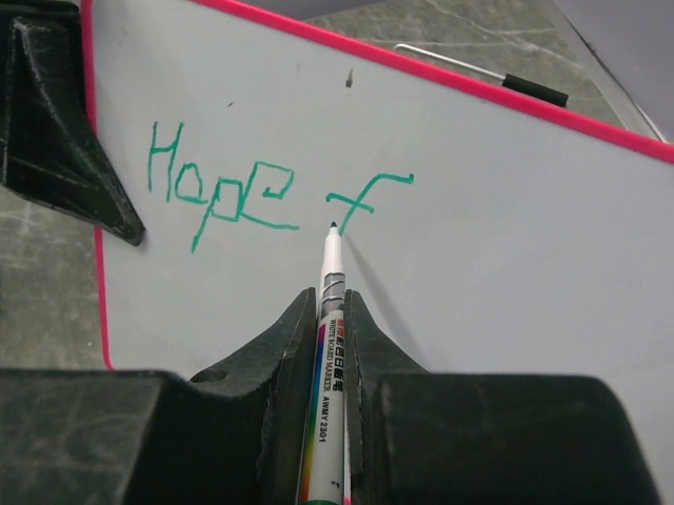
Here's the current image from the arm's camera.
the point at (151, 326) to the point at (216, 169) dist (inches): 5.6
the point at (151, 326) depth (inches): 11.4
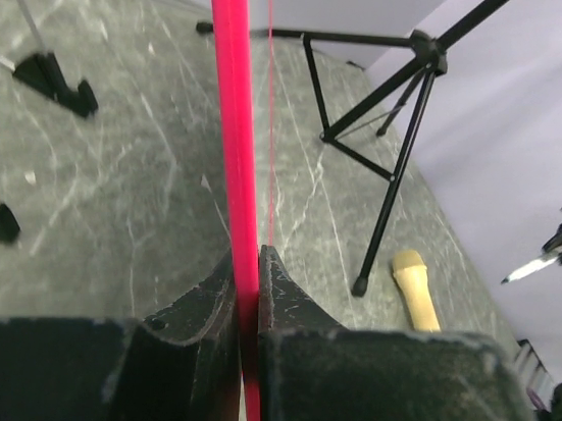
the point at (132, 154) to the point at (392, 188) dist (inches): 12.5
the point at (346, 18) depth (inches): 31.9
